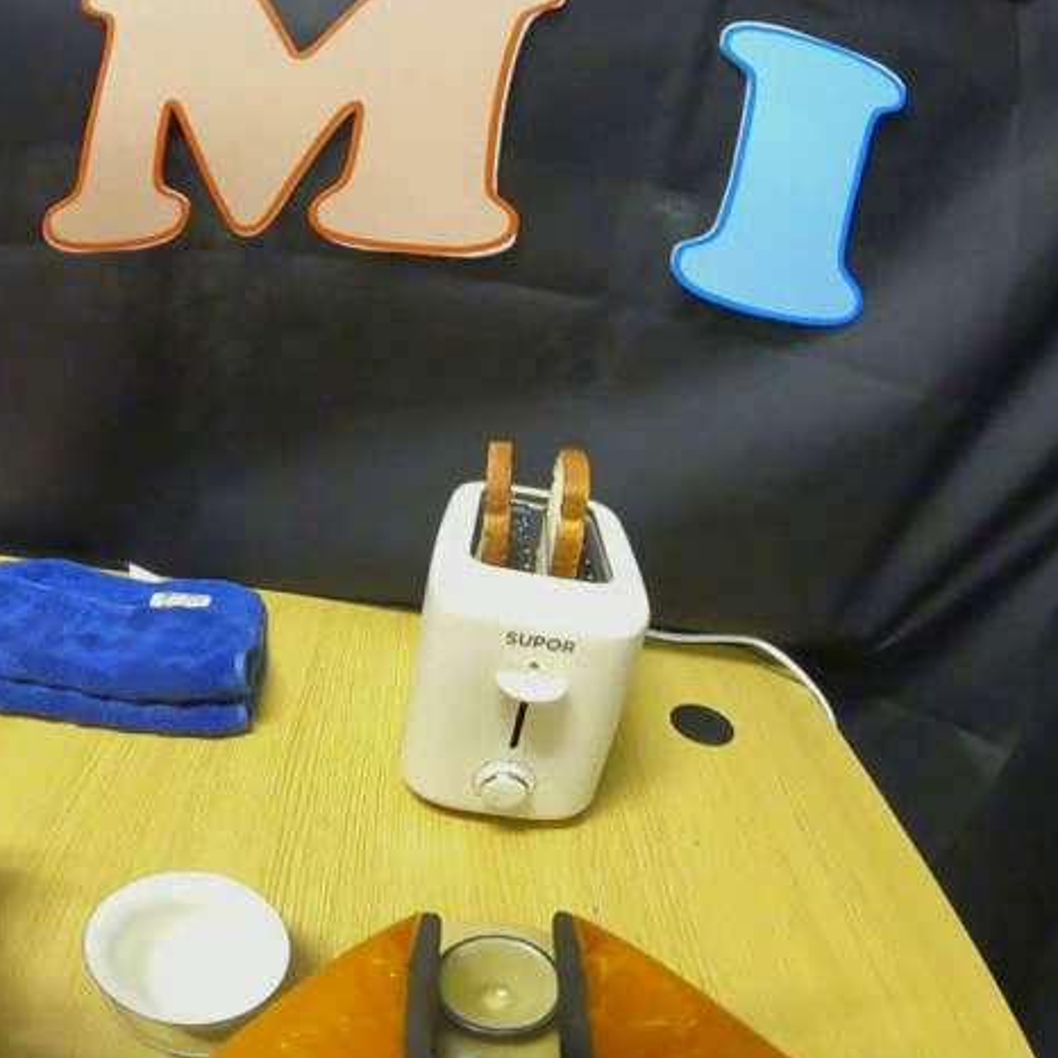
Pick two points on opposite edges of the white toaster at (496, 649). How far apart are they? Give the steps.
Real size ≈ 11.5 cm
Edges: (419, 636), (632, 673)
Size in pixels = √((632 − 419)² + (673 − 636)²) = 216 px
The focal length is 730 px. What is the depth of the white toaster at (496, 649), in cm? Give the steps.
Distance = focal length × real size ÷ size in pixels = 730 × 11.5 ÷ 216 = 38.9 cm
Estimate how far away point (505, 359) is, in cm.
53.6
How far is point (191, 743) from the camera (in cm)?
44.9
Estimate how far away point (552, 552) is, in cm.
43.9
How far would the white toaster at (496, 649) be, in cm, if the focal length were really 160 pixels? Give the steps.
Distance = focal length × real size ÷ size in pixels = 160 × 11.5 ÷ 216 = 8.5 cm
